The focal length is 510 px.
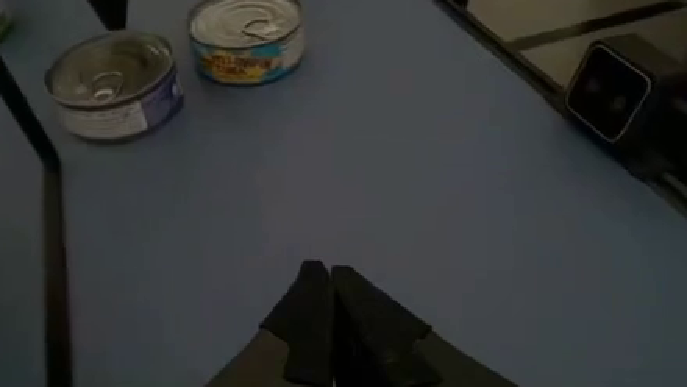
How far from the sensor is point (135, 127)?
1.034ft

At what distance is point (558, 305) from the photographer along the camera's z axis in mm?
243

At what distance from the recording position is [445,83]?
0.359m

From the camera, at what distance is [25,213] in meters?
0.277

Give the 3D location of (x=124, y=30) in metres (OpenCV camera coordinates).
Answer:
(-0.152, -0.113, 0.337)

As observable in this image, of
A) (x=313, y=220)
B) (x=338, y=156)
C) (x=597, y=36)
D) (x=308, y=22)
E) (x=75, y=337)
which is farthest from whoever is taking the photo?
(x=597, y=36)

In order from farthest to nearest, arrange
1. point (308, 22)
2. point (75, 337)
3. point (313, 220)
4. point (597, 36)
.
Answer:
1. point (597, 36)
2. point (308, 22)
3. point (313, 220)
4. point (75, 337)

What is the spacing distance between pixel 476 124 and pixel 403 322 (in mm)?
270

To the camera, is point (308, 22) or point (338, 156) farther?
point (308, 22)

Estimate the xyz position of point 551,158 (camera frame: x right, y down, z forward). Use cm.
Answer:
(12.1, -2.0, 31.0)

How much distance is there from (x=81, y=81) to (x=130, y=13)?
0.496 feet

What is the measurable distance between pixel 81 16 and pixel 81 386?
351mm

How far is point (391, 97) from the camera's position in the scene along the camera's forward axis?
34.9 cm

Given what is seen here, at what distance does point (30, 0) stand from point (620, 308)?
0.531 meters

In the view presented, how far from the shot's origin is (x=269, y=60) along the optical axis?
34.8 centimetres

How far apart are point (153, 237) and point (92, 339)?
0.204 ft

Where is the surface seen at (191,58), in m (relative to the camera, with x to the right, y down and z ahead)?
(-0.118, -0.105, 0.383)

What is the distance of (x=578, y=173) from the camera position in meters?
0.301

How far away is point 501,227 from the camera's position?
0.275 m

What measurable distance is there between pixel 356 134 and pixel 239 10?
0.456 ft

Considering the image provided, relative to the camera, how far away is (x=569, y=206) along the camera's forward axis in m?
0.284

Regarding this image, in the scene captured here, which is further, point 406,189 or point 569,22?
point 569,22

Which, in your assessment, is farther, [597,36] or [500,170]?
[597,36]
